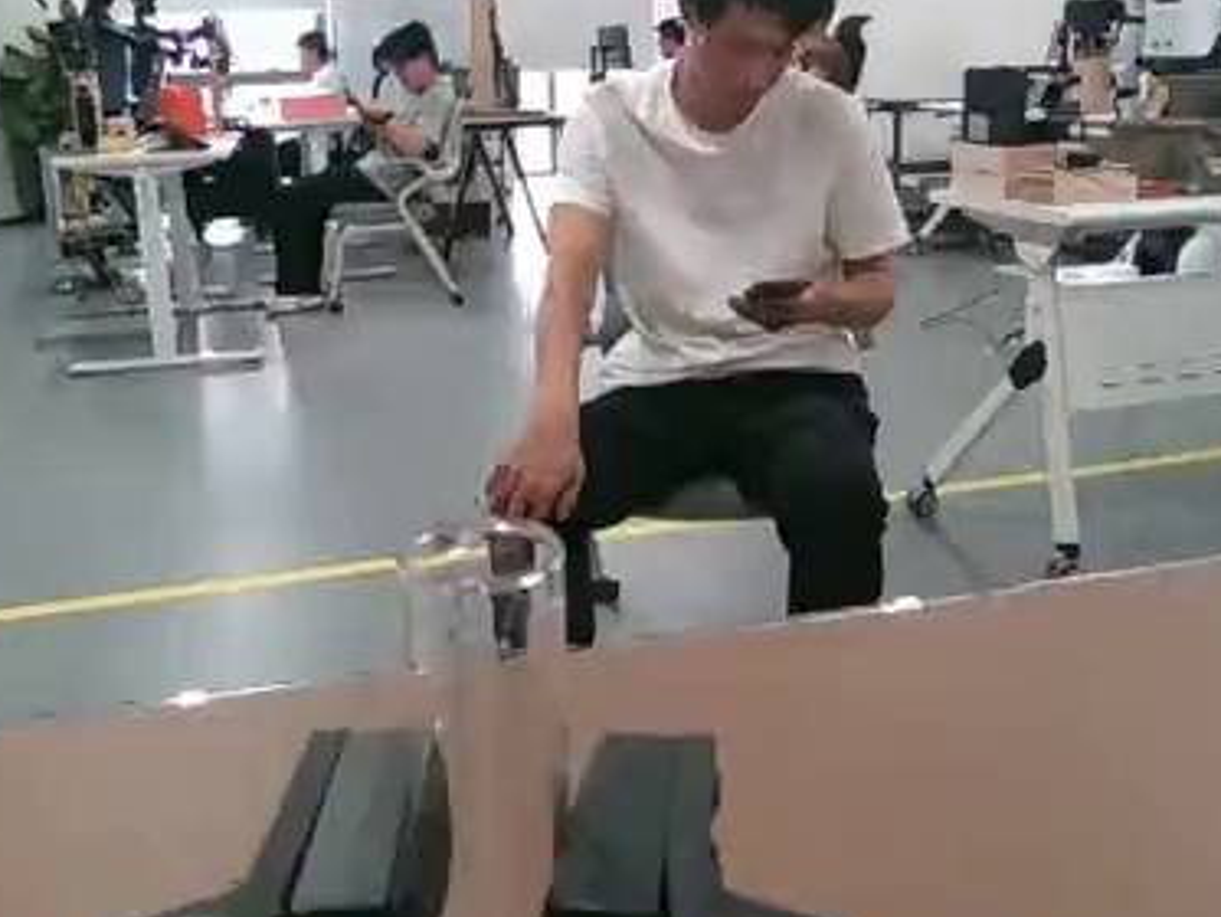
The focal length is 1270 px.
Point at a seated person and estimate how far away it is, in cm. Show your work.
Pixel: (718, 253)
Edges: (545, 241), (897, 264)
Size in pixels = sqrt((897 - 545)**2 + (264 - 241)**2) = 353 px
Real size ~ 47.9 cm
Depth = focal length * real size / size in pixels = 1270 * 47.9 / 353 = 172.3 cm
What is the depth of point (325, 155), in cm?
552.3
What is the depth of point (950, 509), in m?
2.882
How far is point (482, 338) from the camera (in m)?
4.646
